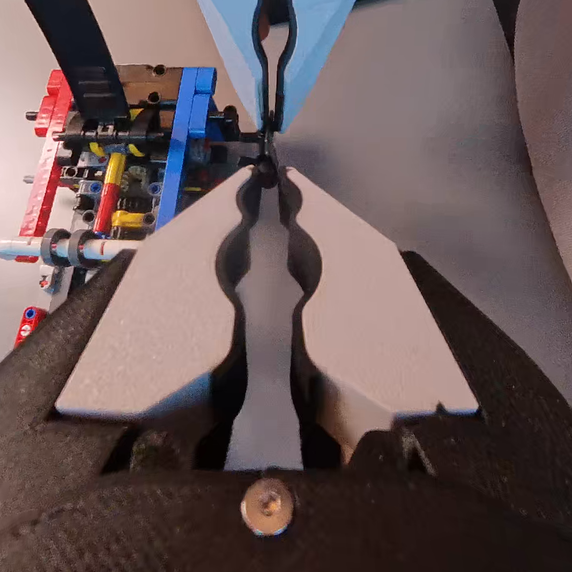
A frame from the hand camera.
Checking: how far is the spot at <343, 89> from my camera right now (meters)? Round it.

0.24 m, roughly.

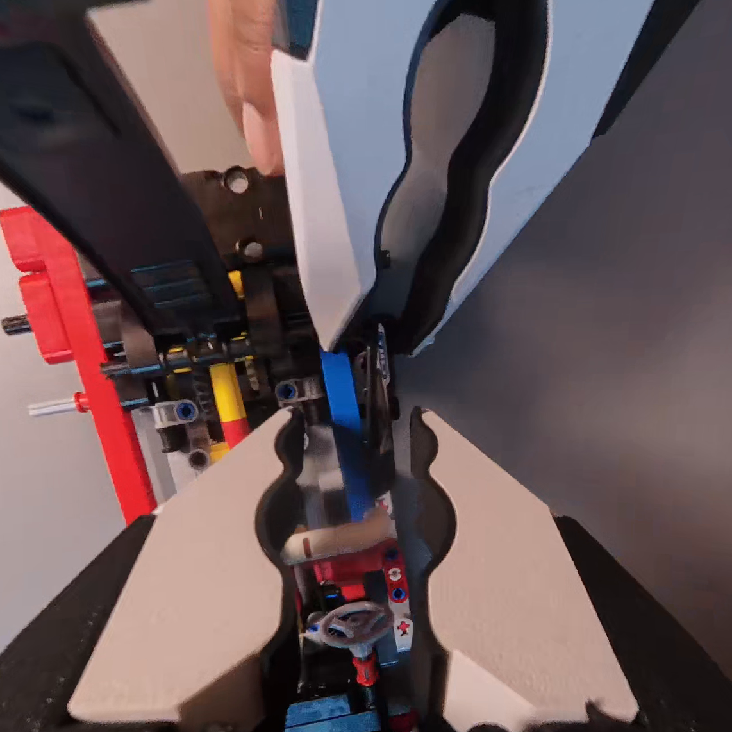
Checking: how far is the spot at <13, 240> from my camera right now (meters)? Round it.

0.14 m, roughly.

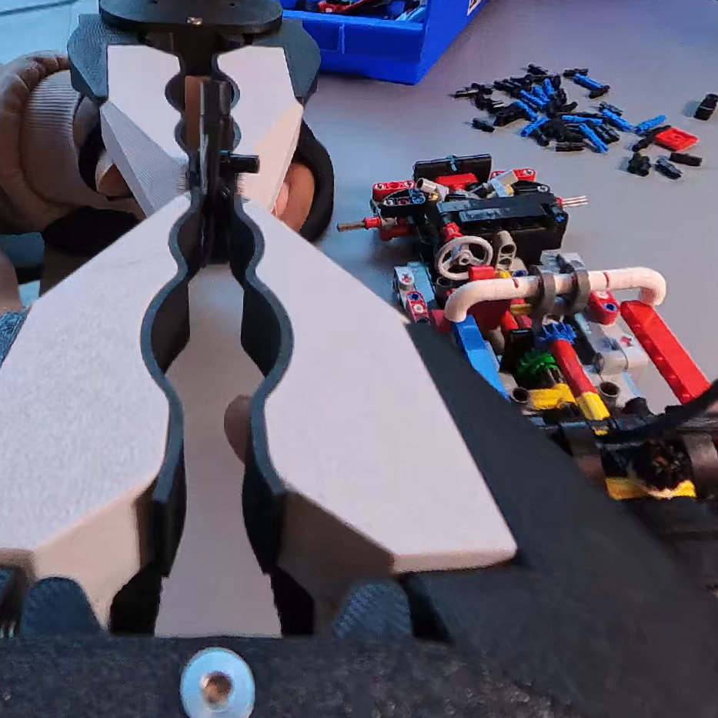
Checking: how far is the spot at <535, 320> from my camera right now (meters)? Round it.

0.26 m, roughly.

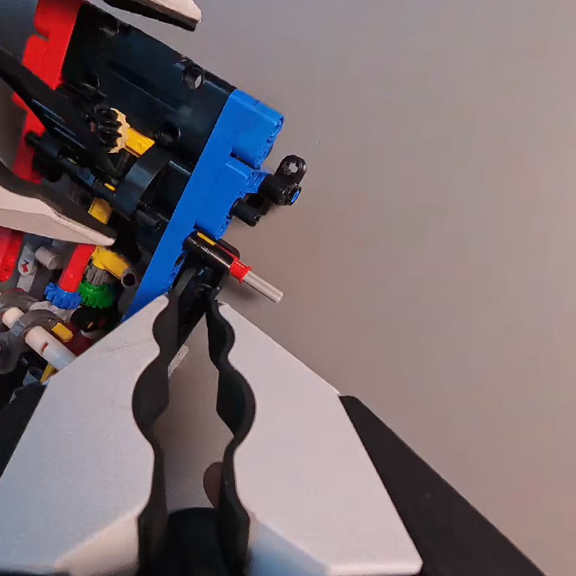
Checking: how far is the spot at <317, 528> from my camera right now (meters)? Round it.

0.07 m, roughly.

